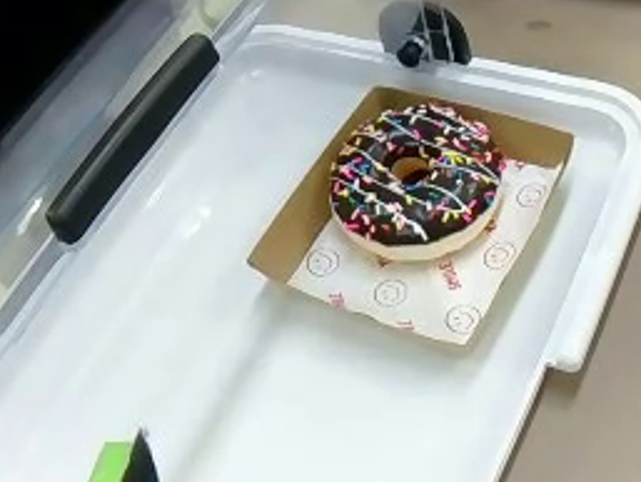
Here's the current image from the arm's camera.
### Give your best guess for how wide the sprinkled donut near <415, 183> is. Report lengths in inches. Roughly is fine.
4 inches.

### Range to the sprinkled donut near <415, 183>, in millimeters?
475 millimeters.

